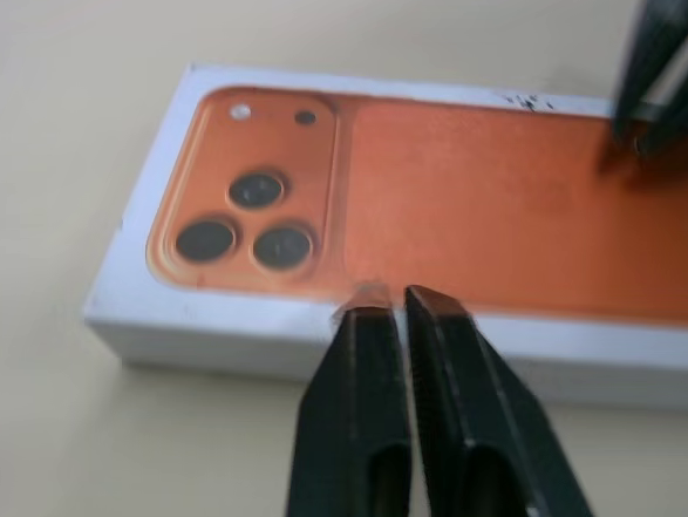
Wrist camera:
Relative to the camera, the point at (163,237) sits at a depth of 0.119 m.
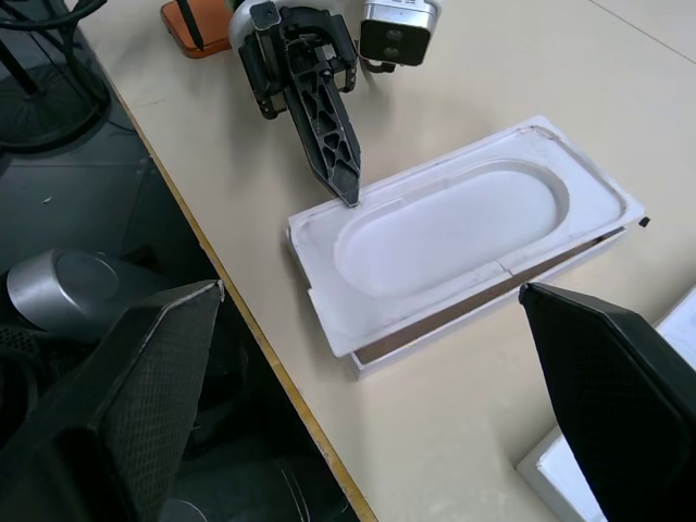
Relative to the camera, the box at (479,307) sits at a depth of 0.245 m.
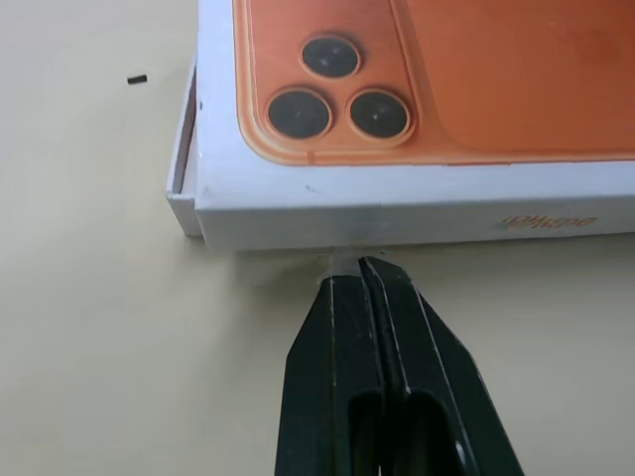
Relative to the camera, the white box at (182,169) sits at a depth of 0.107 m.
